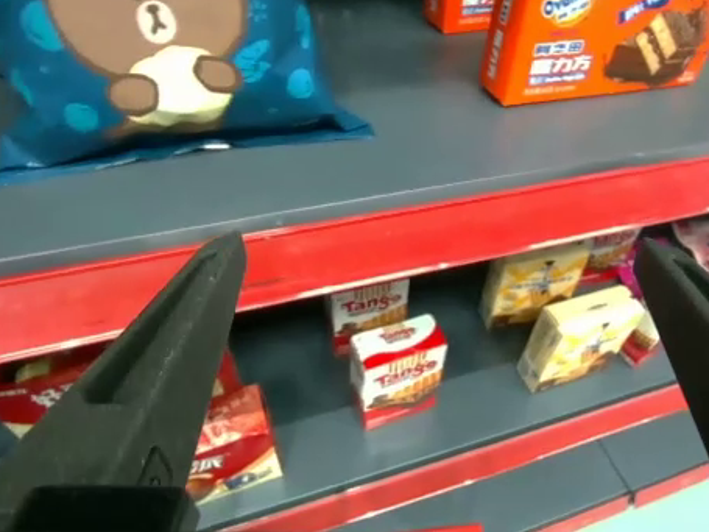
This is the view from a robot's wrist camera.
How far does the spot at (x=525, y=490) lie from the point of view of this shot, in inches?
The spot at (x=525, y=490) sits about 37.9 inches away.
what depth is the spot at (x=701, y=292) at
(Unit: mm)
Looks like 98 millimetres.
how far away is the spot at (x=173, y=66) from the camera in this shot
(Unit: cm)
27.8 centimetres from the camera.
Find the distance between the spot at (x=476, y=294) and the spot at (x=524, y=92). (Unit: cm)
Close to 46.4 centimetres.
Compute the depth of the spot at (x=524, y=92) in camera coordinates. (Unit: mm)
Approximately 364 millimetres.
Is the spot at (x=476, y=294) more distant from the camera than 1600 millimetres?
No
